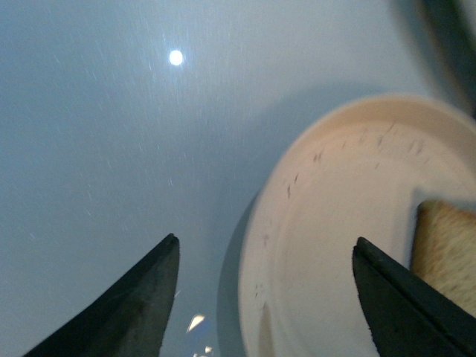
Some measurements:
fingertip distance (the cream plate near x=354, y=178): 119 mm
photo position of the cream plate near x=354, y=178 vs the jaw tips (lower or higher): higher
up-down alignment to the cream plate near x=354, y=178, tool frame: down: 27 mm
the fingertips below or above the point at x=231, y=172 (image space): below
